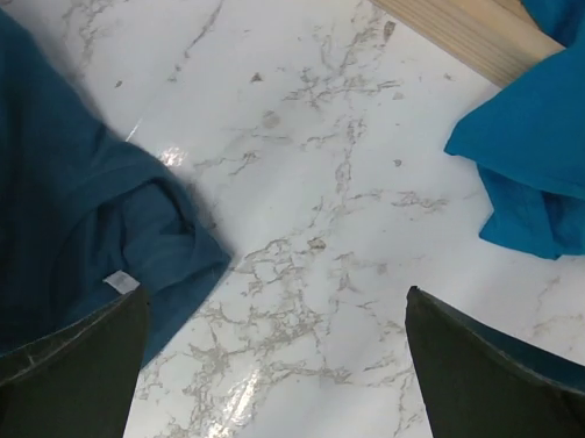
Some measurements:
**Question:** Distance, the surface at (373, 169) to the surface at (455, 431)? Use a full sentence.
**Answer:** Between the surface at (373, 169) and the surface at (455, 431), the distance is 241mm.

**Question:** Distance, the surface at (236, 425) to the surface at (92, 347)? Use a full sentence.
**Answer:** Between the surface at (236, 425) and the surface at (92, 347), the distance is 256mm.

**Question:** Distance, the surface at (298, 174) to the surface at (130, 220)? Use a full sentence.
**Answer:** Between the surface at (298, 174) and the surface at (130, 220), the distance is 124mm.

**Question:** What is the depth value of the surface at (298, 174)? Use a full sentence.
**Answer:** The z-distance from the camera to the surface at (298, 174) is 333mm.

